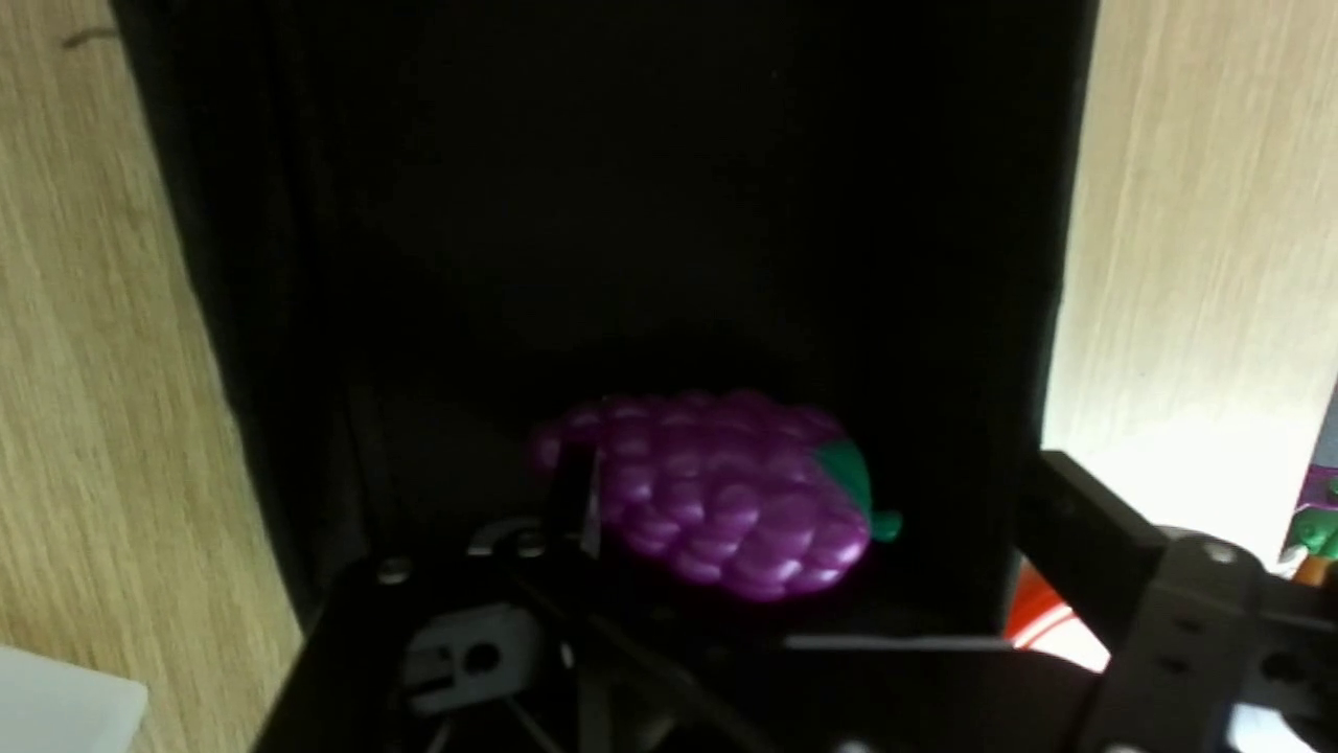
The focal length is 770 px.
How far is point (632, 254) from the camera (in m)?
0.183
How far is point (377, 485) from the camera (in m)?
0.185
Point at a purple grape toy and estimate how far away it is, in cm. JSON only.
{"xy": [732, 484], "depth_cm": 16.2}
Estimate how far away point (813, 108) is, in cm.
18.2
